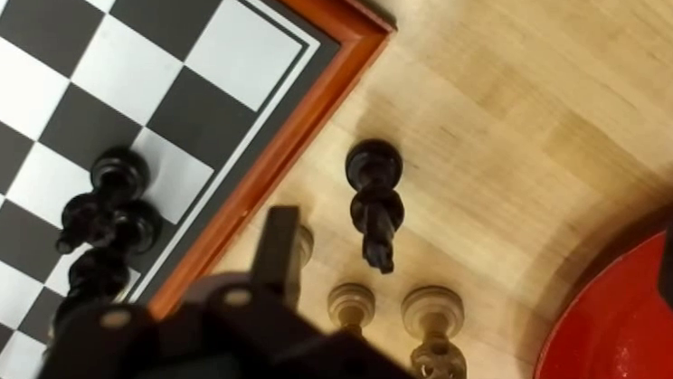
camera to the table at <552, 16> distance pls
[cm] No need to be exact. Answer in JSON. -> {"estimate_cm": 30}
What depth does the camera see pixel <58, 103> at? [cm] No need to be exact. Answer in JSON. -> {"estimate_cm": 32}
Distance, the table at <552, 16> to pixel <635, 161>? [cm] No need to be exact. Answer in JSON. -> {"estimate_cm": 9}
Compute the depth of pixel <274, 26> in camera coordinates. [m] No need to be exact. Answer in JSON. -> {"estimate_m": 0.29}
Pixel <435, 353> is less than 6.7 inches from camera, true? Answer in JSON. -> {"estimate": false}
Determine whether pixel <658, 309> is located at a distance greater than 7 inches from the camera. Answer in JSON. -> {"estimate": true}
